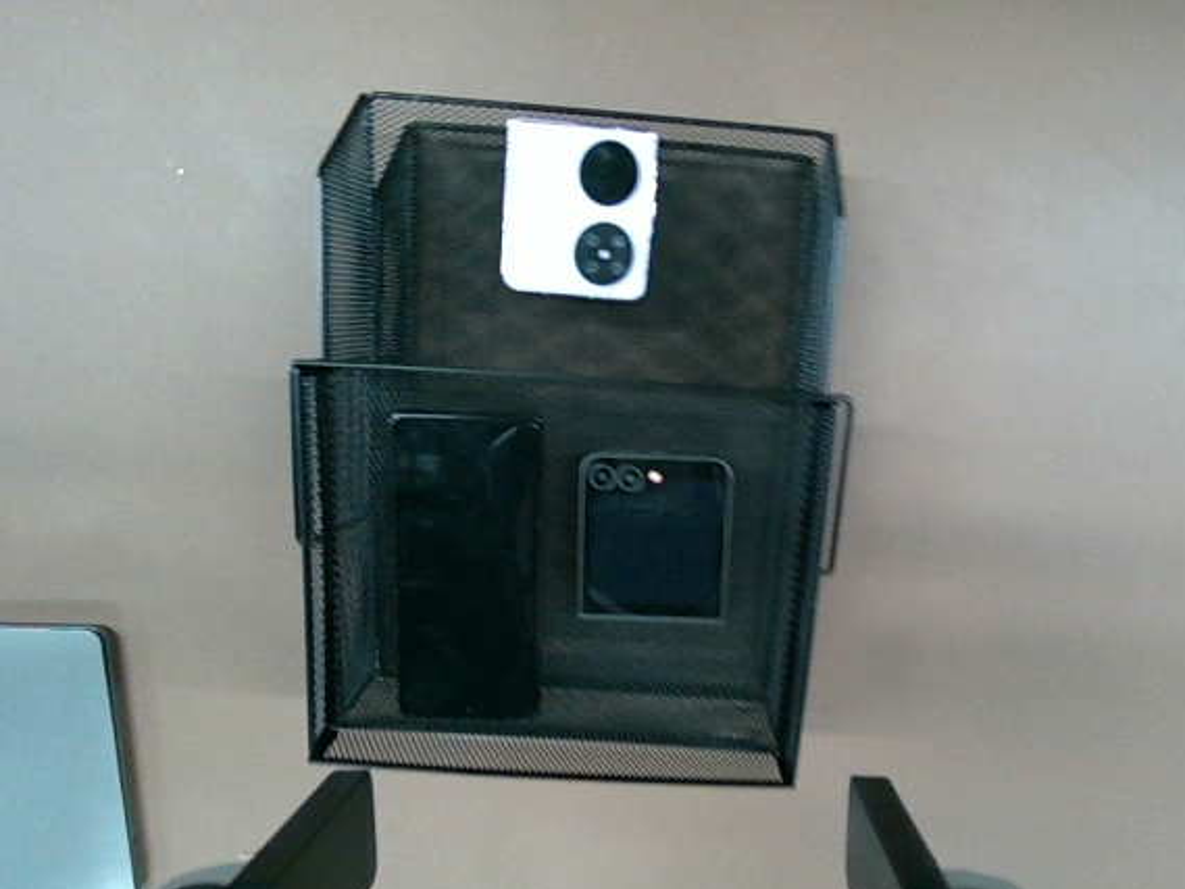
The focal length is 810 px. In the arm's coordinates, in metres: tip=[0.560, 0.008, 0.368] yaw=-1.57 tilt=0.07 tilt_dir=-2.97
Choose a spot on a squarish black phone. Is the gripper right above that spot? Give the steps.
Squarish black phone: at (654, 540)
Going straight down, the gripper lands at: (638, 538)
Gap right in the picture ≈ 0.008 m
Gap up in the picture ≈ -0.001 m
Picture right, in the arm's axes = (cos(yaw), sin(yaw)) = (cos(-1.57), sin(-1.57)) = (0.001, -1.000)
Picture up, in the arm's axes = (-sin(yaw), cos(yaw)) = (1.000, 0.001)
Move = gap right × picture right + gap up × picture up = 0.008 × (0.001, -1.000) + (-0.001) × (1.000, 0.001) = (-0.001, -0.008) m
Goal = tip + move = (0.560, 0.008) + (-0.001, -0.008) = (0.559, 0.000) m
Distance to move = √((-0.001)² + (-0.008)²) = 0.008 m
Lined up (within 0.02 m)? 0.008 < 0.02, so yes
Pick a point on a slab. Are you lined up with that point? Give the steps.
Slab: at (469, 561)
Going straight down, the gripper lands at: (638, 538)
Gap right in the picture ≈ -0.082 m
Gap up in the picture ≈ -0.011 m
Picture right, in the arm's axes = (cos(yaw), sin(yaw)) = (cos(-1.57), sin(-1.57)) = (0.001, -1.000)
Picture up, in the arm's axes = (-sin(yaw), cos(yaw)) = (1.000, 0.001)
Move = gap right × picture right + gap up × picture up = -0.082 × (0.001, -1.000) + (-0.011) × (1.000, 0.001) = (-0.011, 0.082) m
Goal = tip + move = (0.560, 0.008) + (-0.011, 0.082) = (0.549, 0.090) m
Distance to move = √((-0.011)² + 0.082²) = 0.083 m
Lined up (within 0.02 m)? 0.083 ≥ 0.02, so no
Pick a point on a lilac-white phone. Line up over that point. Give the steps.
Lilac-white phone: at (582, 209)
Going straight down, the gripper lands at: (638, 538)
Gap right in the picture ≈ -0.027 m
Gap up in the picture ≈ 0.161 m
Picture right, in the arm's axes = (cos(yaw), sin(yaw)) = (cos(-1.57), sin(-1.57)) = (0.001, -1.000)
Picture up, in the arm's axes = (-sin(yaw), cos(yaw)) = (1.000, 0.001)
Move = gap right × picture right + gap up × picture up = -0.027 × (0.001, -1.000) + 0.161 × (1.000, 0.001) = (0.161, 0.027) m
Goal = tip + move = (0.560, 0.008) + (0.161, 0.027) = (0.721, 0.035) m
Distance to move = √(0.161² + 0.027²) = 0.163 m
Lined up to begin with (within 0.02 m)? 0.163 ≥ 0.02, so no
